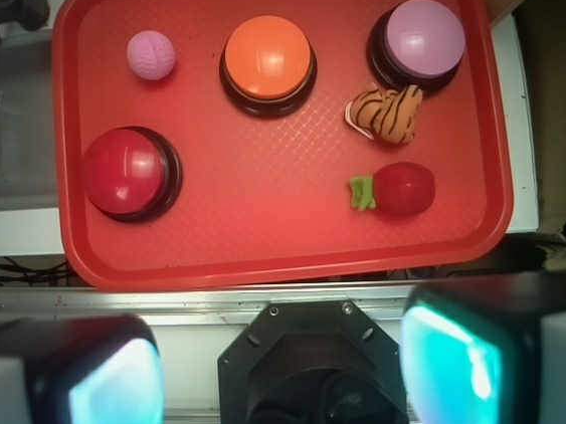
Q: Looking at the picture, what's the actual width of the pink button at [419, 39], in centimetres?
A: I'd estimate 7.2 centimetres.
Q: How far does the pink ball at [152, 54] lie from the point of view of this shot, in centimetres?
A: The depth is 27.2 centimetres.
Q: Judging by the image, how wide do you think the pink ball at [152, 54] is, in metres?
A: I'd put it at 0.040 metres.
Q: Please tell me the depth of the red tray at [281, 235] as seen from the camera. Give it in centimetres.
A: I'd estimate 30.2 centimetres.
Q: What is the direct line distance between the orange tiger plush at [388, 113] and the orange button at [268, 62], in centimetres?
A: Somewhere around 10.7 centimetres.
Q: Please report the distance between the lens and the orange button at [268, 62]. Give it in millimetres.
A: Depth: 270 millimetres.
